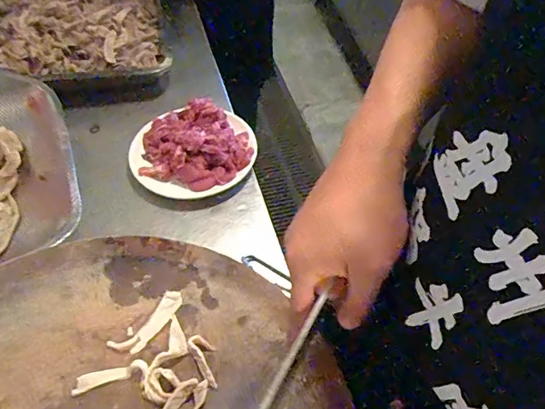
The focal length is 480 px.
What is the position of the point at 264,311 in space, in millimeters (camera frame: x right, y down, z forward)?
(-8, 98, 435)

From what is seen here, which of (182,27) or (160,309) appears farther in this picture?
(182,27)

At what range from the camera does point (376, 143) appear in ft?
0.972

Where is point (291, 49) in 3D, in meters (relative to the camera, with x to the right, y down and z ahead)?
(0.077, -0.619, 1.925)

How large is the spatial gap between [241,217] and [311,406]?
0.892ft

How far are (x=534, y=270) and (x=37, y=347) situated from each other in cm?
38.8

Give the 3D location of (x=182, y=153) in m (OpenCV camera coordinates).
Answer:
(-0.112, -0.063, 0.598)

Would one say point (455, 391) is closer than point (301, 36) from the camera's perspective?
Yes

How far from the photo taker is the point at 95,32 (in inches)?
28.22

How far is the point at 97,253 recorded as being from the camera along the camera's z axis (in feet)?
1.536

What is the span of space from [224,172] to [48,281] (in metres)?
0.247

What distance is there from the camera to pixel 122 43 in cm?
72.8

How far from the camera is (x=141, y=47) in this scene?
741 mm

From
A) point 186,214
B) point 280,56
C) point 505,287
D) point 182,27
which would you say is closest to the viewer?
point 505,287

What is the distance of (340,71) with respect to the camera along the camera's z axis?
2022 mm

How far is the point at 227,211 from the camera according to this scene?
59.9 centimetres

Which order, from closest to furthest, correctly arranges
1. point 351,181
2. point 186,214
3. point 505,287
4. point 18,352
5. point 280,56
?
point 505,287
point 351,181
point 18,352
point 186,214
point 280,56

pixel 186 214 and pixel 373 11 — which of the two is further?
pixel 373 11

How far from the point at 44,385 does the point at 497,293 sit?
0.354m

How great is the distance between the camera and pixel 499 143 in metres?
0.228

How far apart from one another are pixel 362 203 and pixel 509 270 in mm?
96

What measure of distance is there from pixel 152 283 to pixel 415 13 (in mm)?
320

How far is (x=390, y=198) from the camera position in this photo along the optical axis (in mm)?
296
